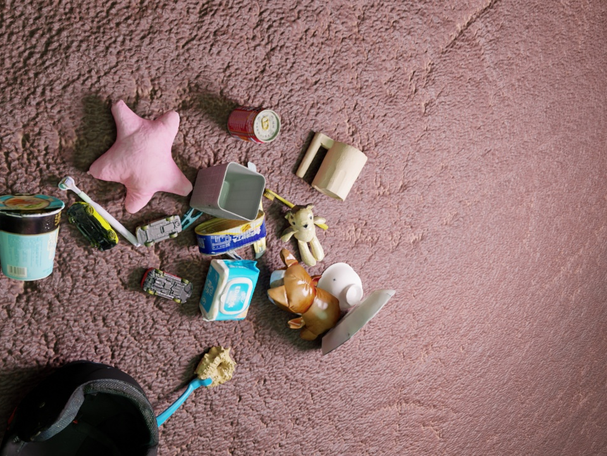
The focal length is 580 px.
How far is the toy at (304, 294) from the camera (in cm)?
123.8
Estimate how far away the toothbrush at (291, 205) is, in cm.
124.5
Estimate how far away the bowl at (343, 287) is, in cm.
133.4
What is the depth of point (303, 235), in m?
1.208
